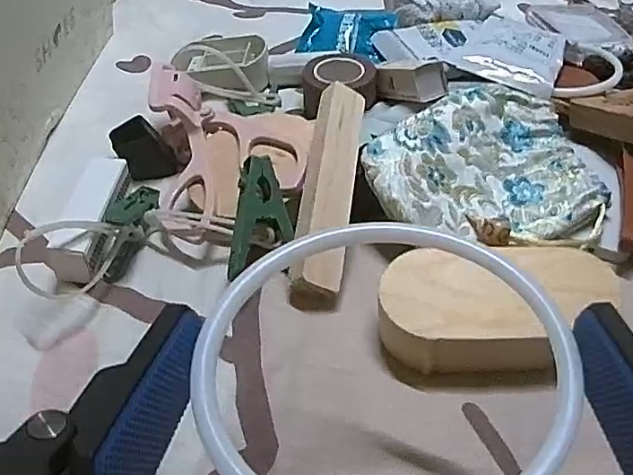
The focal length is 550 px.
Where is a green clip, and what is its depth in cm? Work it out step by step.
Location: (261, 200)
Edges: (236, 216), (291, 224)
Size in the image = √((291 − 236)² + (224 − 216)²) = 56 px
Physical size ≈ 2.2 cm
Distance = focal length × physical size / size in the image = 550 × 2.2 / 56 = 21.6 cm
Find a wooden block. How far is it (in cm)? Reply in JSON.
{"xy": [445, 313], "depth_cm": 18.1}
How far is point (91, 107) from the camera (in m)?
0.305
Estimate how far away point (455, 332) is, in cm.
17.5
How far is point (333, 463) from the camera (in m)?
0.155
